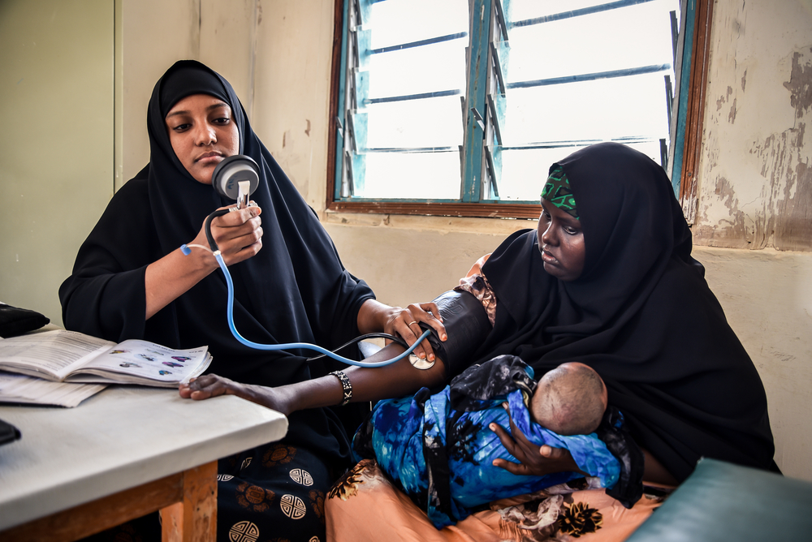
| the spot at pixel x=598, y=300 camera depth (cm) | 112.1 |
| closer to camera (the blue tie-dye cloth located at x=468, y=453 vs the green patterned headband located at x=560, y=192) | blue tie-dye cloth |
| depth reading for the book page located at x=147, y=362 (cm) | 86.3 |
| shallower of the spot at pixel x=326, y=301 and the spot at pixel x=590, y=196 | spot at pixel x=590, y=196 |
